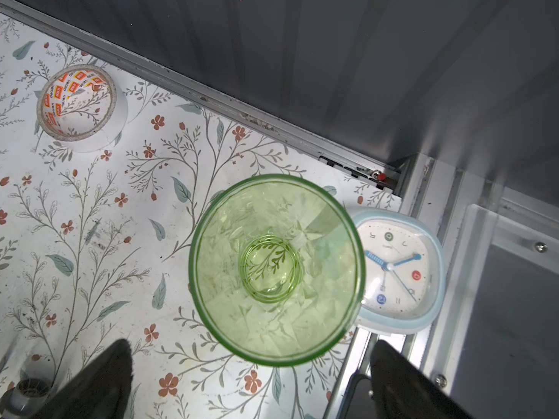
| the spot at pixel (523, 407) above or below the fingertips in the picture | below |
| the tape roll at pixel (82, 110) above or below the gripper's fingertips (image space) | above |
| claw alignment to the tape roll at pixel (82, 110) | left: 19.7 centimeters, then up: 4.6 centimeters |
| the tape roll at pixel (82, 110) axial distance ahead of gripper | 26.3 centimeters |
